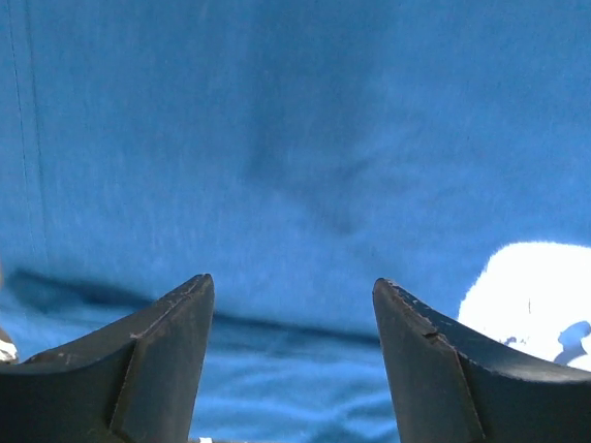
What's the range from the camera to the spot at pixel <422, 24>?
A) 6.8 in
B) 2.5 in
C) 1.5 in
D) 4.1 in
A
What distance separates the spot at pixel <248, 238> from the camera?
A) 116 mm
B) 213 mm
B
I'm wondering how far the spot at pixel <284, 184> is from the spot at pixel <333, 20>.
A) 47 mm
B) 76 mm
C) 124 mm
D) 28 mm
B
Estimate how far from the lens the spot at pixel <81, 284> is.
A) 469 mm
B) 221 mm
B
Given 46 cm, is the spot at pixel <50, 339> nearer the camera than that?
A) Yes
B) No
A
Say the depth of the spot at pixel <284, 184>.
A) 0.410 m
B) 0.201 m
B
